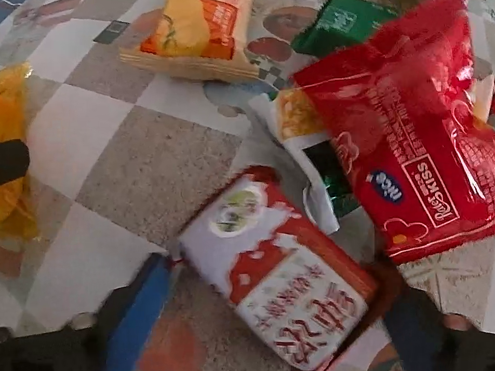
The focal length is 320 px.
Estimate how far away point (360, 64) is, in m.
0.101
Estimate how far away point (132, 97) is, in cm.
16.4
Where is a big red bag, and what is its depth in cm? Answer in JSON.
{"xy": [410, 137], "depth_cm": 8.5}
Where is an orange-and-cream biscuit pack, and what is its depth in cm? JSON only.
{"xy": [198, 30], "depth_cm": 13.8}
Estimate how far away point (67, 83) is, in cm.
17.3
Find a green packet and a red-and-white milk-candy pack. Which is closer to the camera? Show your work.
Green packet: pixel (343, 17), depth ~ 15.2 cm
Red-and-white milk-candy pack: pixel (281, 272), depth ~ 9.6 cm
Compare the depths: 9.6 < 15.2
Closer to the camera: red-and-white milk-candy pack
